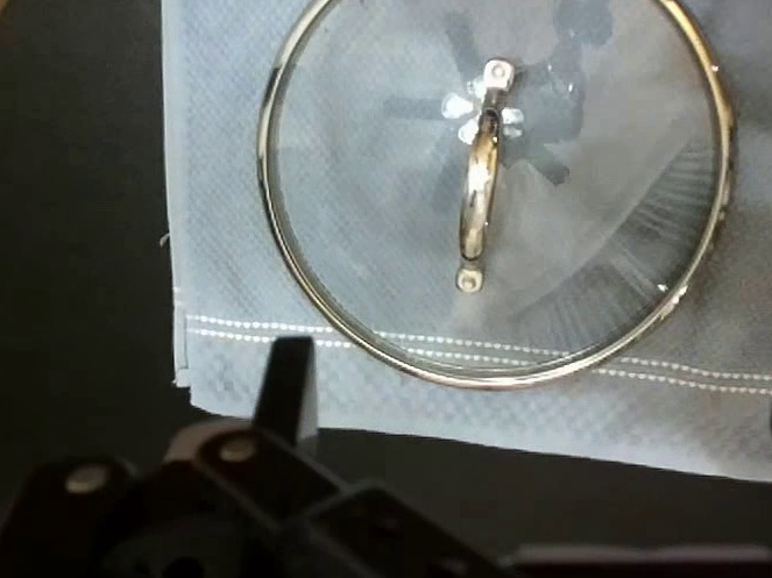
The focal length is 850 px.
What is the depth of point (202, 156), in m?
0.497
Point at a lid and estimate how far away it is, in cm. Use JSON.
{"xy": [424, 237], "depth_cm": 48.5}
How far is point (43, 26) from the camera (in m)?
0.492
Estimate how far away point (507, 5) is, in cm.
44.0
